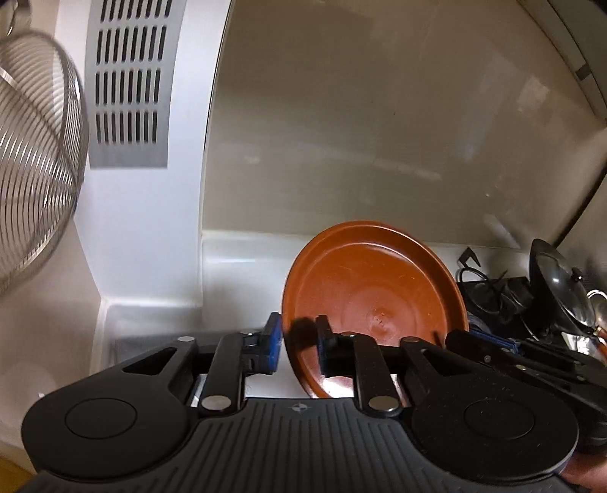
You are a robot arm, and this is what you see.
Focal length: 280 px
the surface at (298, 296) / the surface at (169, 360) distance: 90 millimetres.
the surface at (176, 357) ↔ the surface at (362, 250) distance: 141 millimetres.
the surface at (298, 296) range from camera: 162 millimetres.
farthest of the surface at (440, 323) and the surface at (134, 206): The surface at (134, 206).
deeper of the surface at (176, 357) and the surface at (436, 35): The surface at (436, 35).
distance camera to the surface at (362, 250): 190 millimetres.
